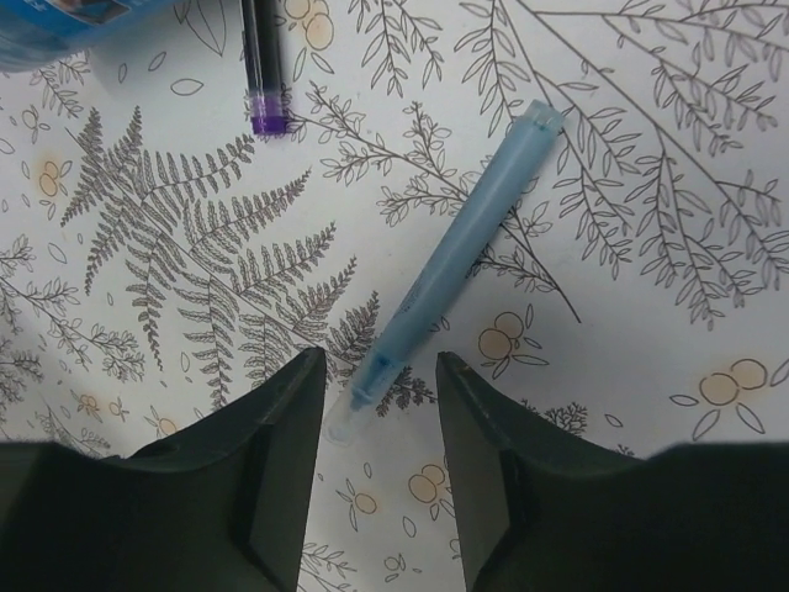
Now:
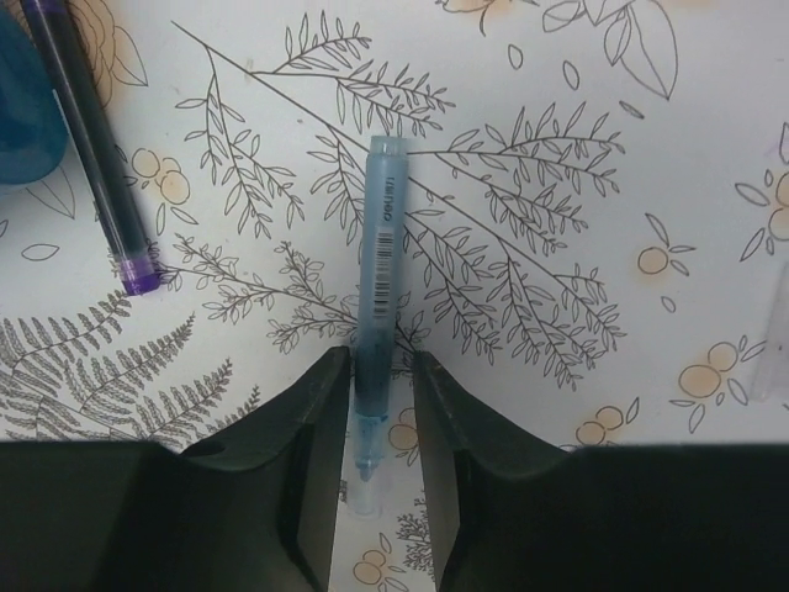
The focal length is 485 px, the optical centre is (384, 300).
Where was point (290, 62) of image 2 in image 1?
out of view
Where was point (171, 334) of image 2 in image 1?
[285, 188]
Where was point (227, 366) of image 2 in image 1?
[330, 230]
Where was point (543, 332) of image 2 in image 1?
[686, 250]
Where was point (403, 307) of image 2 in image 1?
[527, 194]
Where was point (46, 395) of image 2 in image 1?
[163, 231]
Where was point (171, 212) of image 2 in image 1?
[311, 58]
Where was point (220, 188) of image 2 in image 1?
[362, 36]
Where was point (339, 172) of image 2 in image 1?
[489, 29]
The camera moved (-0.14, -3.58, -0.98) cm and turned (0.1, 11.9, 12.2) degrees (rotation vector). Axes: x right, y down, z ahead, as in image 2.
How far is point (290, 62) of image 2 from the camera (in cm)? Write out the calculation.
Match in image 1: out of view, so can't triangulate
Depth ≈ 12.9 cm
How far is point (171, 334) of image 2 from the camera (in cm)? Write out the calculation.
Match in image 1: (285, 188)
Lens distortion: small
Corrected for the turn = (285, 188) rotated by (-0.1, -11.9, -12.2) degrees = (151, 217)
Disparity in y = 217 - 334 = -117 px
Pixels from centre = 217 - 300 = -83 px
Depth = (focal length · move down - pixels from centre · move ahead) / disparity = (485 · (-3.58) - (-83) · (-0.98)) / (-117) = (-1736.3 - 81.34) / (-117) = -1817.64 / (-117) = 15.5 cm
